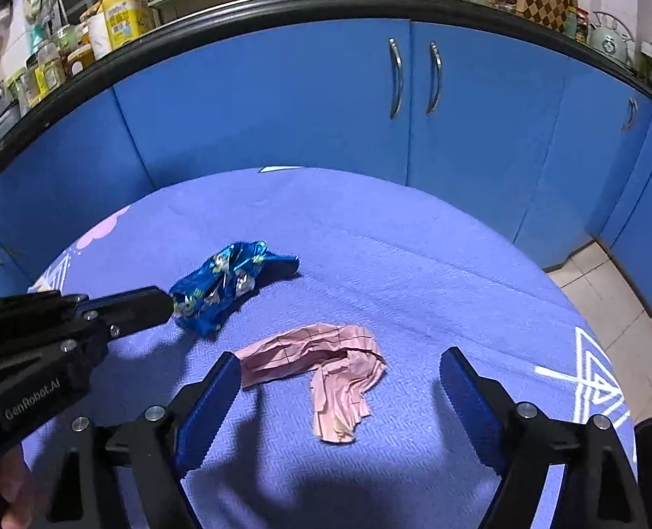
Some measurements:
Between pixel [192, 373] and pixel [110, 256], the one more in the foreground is pixel [192, 373].
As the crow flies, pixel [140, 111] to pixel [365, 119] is 29.1 centimeters.
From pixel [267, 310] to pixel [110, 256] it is 18.9 centimeters.
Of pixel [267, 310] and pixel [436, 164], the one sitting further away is pixel [436, 164].
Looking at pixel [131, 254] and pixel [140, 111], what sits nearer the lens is pixel [131, 254].
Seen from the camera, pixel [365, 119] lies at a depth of 35.7 centimeters.
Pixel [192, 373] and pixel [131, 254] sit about 14.7 centimeters from each other.
